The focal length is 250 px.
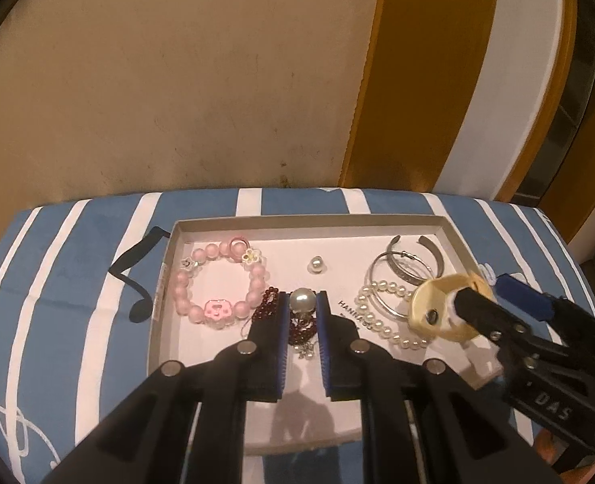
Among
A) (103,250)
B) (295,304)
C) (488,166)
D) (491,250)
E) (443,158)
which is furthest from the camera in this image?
(488,166)

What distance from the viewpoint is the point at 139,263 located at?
0.21 meters

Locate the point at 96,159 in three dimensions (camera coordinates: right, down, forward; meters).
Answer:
(-0.304, -0.122, 0.264)

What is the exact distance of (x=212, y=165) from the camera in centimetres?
31.6

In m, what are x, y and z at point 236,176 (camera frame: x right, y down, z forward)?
(-0.086, -0.092, 0.334)

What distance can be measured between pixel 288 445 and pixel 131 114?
379 mm

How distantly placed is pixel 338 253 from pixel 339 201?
0.09m

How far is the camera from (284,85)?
24.4 centimetres

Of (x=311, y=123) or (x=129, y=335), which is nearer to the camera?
(x=129, y=335)

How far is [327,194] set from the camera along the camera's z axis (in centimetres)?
30.7

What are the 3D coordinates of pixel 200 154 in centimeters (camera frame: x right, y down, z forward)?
(-13.1, -11.6, 29.9)

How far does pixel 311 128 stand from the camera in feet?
0.95

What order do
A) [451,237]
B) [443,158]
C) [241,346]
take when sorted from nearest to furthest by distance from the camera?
[241,346] → [451,237] → [443,158]

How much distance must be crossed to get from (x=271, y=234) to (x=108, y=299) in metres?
0.18

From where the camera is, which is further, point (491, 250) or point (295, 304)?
point (491, 250)

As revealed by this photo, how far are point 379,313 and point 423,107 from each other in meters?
0.26

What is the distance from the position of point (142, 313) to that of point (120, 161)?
241mm

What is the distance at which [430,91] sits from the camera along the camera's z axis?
0.23m

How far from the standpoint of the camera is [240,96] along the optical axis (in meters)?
0.25

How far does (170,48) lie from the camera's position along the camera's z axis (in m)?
0.18

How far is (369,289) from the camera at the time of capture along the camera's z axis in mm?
216

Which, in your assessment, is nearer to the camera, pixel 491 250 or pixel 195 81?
pixel 195 81

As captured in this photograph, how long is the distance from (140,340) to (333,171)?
31.3 cm
